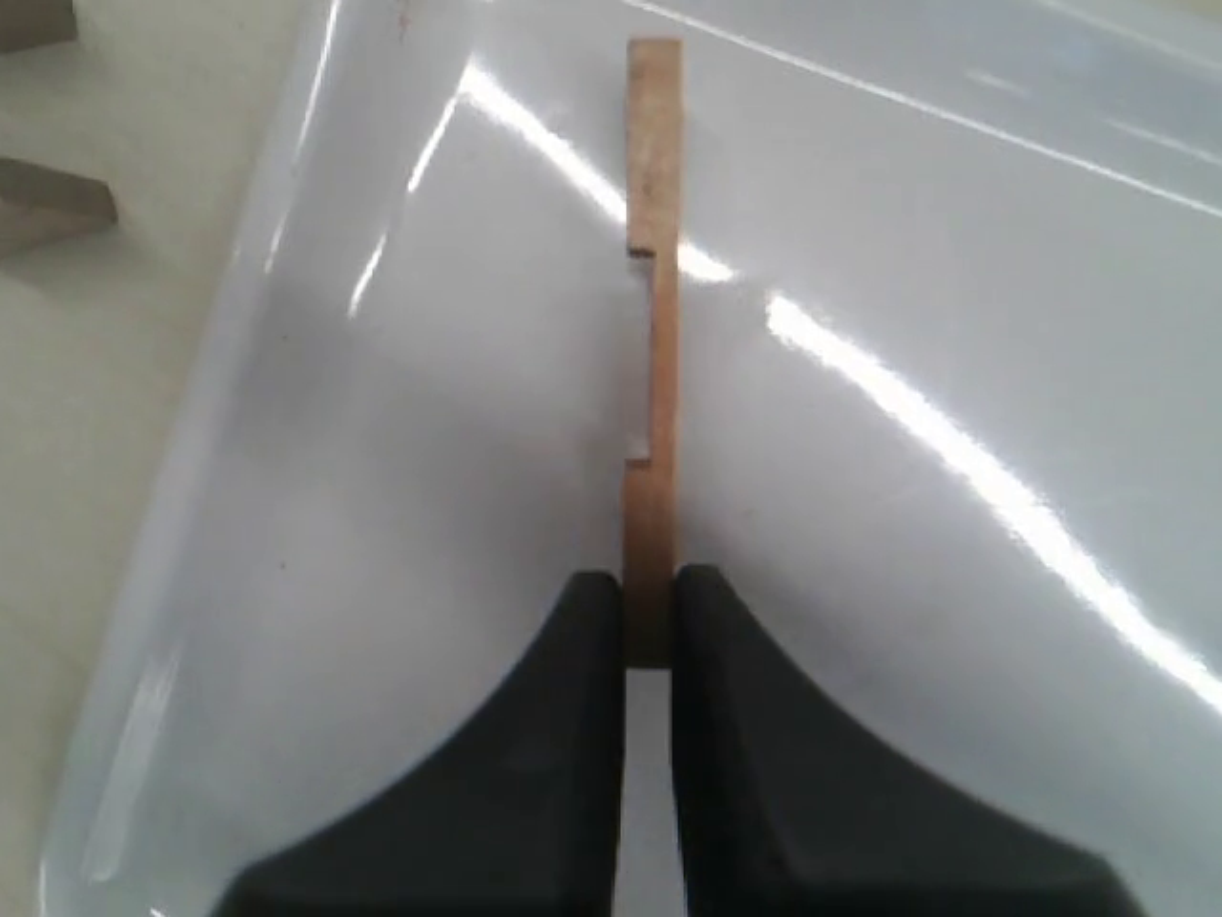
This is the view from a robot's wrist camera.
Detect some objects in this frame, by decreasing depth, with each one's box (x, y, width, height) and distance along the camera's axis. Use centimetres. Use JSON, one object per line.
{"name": "brown wooden block", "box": [628, 38, 56, 216], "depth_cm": 11.6}
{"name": "brown wooden block", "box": [622, 462, 54, 207], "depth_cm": 11.5}

